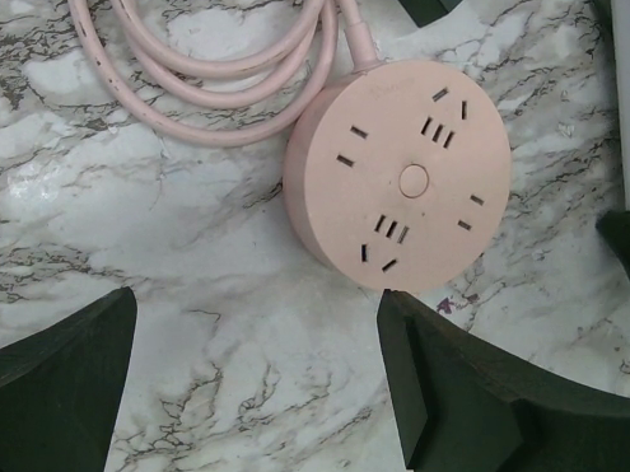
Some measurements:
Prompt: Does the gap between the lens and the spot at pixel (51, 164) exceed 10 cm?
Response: yes

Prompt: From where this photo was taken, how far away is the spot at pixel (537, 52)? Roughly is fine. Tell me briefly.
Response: I'd say 26 cm.

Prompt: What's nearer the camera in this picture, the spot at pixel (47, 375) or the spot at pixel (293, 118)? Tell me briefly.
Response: Closer: the spot at pixel (47, 375)

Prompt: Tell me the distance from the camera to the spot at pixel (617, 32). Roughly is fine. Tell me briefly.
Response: 26 cm or so.

